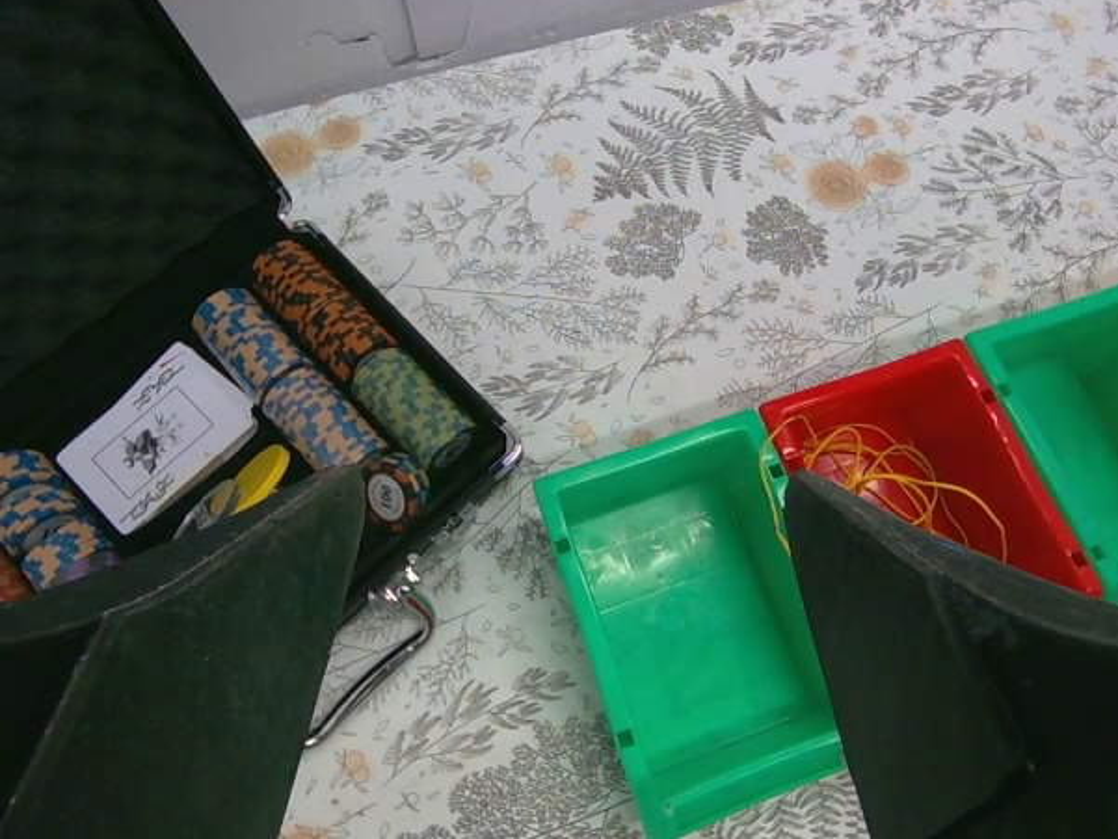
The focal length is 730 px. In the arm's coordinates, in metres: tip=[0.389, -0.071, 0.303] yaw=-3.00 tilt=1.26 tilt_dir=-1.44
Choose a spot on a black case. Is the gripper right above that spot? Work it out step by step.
Black case: at (142, 201)
Going straight down, the gripper lands at: (561, 619)
Gap right in the picture ≈ -0.234 m
Gap up in the picture ≈ 0.209 m
Picture right, in the arm's axes = (cos(yaw), sin(yaw)) = (cos(-3.00), sin(-3.00)) = (-0.990, -0.141)
Picture up, in the arm's axes = (-sin(yaw), cos(yaw)) = (0.141, -0.990)
Move = gap right × picture right + gap up × picture up = -0.234 × (-0.990, -0.141) + 0.209 × (0.141, -0.990) = (0.261, -0.174) m
Target = tip + move = (0.389, -0.071) + (0.261, -0.174) = (0.650, -0.245) m
Length of the move = √(0.261² + (-0.174)²) = 0.314 m
Lined up (within 0.02 m)? 0.314 ≥ 0.02, so no
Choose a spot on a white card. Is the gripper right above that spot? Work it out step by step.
White card: at (183, 419)
Going straight down, the gripper lands at: (561, 619)
Gap right in the picture ≈ -0.218 m
Gap up in the picture ≈ 0.105 m
Picture right, in the arm's axes = (cos(yaw), sin(yaw)) = (cos(-3.00), sin(-3.00)) = (-0.990, -0.141)
Picture up, in the arm's axes = (-sin(yaw), cos(yaw)) = (0.141, -0.990)
Move = gap right × picture right + gap up × picture up = -0.218 × (-0.990, -0.141) + 0.105 × (0.141, -0.990) = (0.231, -0.073) m
Target = tip + move = (0.389, -0.071) + (0.231, -0.073) = (0.620, -0.144) m
Length of the move = √(0.231² + (-0.073)²) = 0.242 m
Lined up (within 0.02 m)? 0.242 ≥ 0.02, so no
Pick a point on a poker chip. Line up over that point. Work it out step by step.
Poker chip: at (399, 393)
Going straight down, the gripper lands at: (561, 619)
Gap right in the picture ≈ -0.092 m
Gap up in the picture ≈ 0.114 m
Picture right, in the arm's axes = (cos(yaw), sin(yaw)) = (cos(-3.00), sin(-3.00)) = (-0.990, -0.141)
Picture up, in the arm's axes = (-sin(yaw), cos(yaw)) = (0.141, -0.990)
Move = gap right × picture right + gap up × picture up = -0.092 × (-0.990, -0.141) + 0.114 × (0.141, -0.990) = (0.107, -0.100) m
Target = tip + move = (0.389, -0.071) + (0.107, -0.100) = (0.496, -0.171) m
Length of the move = √(0.107² + (-0.100)²) = 0.146 m
Lined up before the move (within 0.02 m)? 0.146 ≥ 0.02, so no
